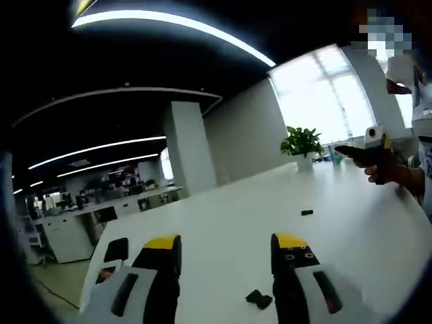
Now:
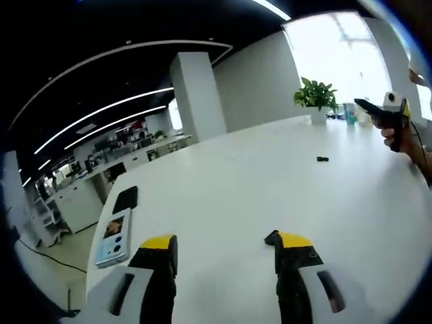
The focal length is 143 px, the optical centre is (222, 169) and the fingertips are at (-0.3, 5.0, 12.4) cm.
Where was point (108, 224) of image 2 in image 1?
[100, 270]
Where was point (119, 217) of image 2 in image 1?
[110, 267]
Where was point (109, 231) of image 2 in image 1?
[100, 278]
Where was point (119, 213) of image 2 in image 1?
[110, 263]
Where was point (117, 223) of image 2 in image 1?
[109, 272]
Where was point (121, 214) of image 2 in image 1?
[112, 264]
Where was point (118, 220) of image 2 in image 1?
[109, 269]
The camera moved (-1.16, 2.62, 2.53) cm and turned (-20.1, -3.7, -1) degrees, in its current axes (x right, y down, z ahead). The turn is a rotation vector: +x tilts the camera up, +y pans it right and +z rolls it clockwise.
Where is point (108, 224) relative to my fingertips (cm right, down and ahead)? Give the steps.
Same point in image 1: (100, 270)
Lens distortion: too large to triangulate
Depth by eye ≈ 21.1 cm
Right of the camera ≈ -23.7 cm
Down from the camera ≈ 11.4 cm
From the fingertips = (right, down, depth) - fingertips = (-23.7, 11.4, 21.1) - (-0.3, 5.0, 12.4) = (-23.4, 6.4, 8.7) cm
Is that point where the fingertips would close? no
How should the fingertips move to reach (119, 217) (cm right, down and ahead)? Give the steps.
Same point in image 1: (110, 267)
Lens distortion: too large to triangulate
Depth by eye ≈ 23.1 cm
Right of the camera ≈ -21.7 cm
Down from the camera ≈ 10.1 cm
From the fingertips = (right, down, depth) - fingertips = (-21.7, 10.1, 23.1) - (-0.3, 5.0, 12.4) = (-21.4, 5.1, 10.7) cm
Is that point where the fingertips would close? no
